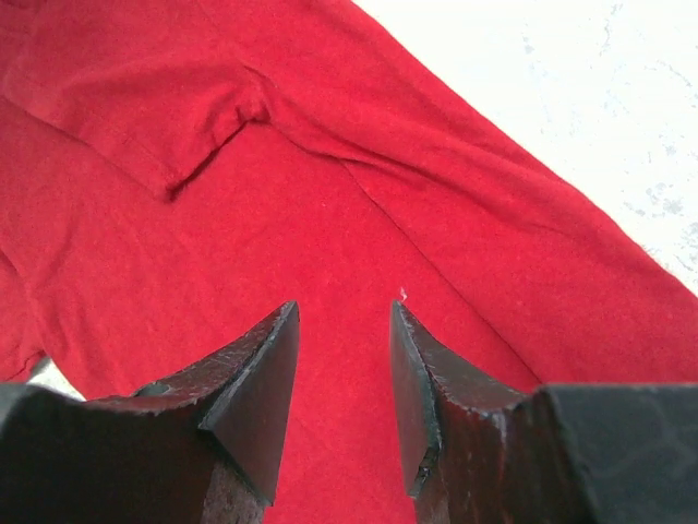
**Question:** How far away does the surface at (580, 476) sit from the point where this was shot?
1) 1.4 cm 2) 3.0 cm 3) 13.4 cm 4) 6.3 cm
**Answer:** 2)

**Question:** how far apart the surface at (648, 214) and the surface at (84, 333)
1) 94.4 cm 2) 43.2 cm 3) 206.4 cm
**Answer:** 2)

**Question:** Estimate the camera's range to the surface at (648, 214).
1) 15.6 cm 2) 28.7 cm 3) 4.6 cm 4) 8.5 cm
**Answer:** 2)

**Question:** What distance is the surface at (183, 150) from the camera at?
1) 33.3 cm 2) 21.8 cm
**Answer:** 1)

